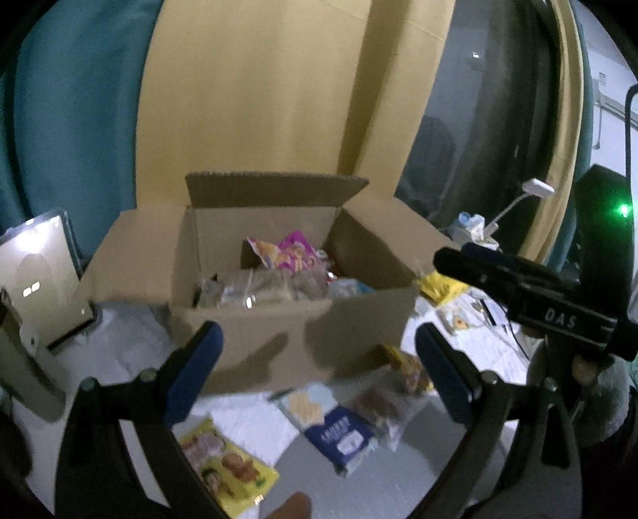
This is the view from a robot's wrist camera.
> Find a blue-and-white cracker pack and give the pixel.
[331, 427]
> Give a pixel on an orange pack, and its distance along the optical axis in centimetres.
[407, 367], 24.8 cm
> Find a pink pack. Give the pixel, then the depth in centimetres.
[289, 252], 39.3 cm
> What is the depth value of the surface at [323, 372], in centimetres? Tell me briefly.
Looks like 25.4 cm.
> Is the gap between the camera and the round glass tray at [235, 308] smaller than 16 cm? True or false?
I can't find the round glass tray in this picture.
